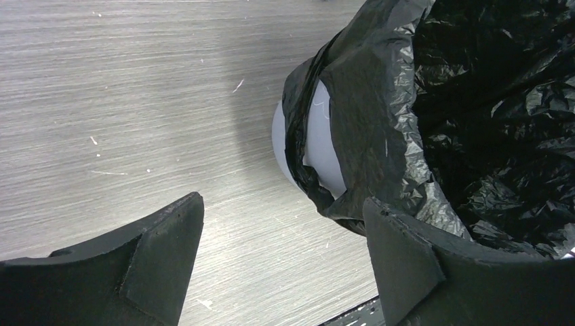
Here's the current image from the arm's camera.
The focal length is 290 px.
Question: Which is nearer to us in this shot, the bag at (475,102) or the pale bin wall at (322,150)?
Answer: pale bin wall

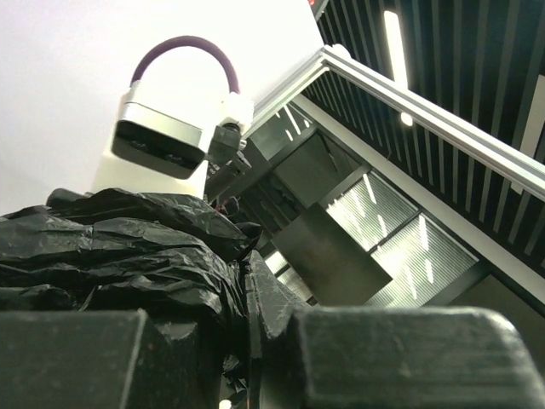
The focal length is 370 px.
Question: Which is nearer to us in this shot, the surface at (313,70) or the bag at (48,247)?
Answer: bag at (48,247)

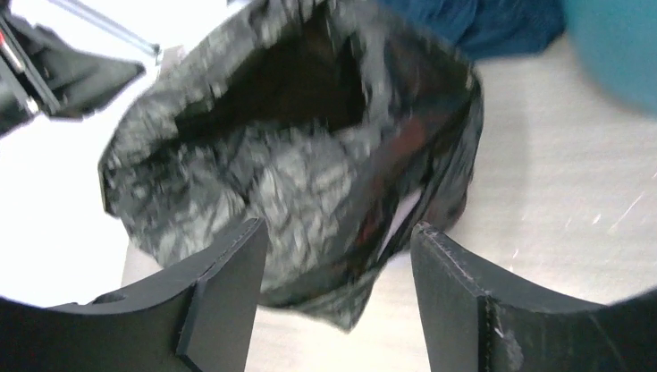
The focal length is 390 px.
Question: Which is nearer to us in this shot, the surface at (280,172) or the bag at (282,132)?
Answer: surface at (280,172)

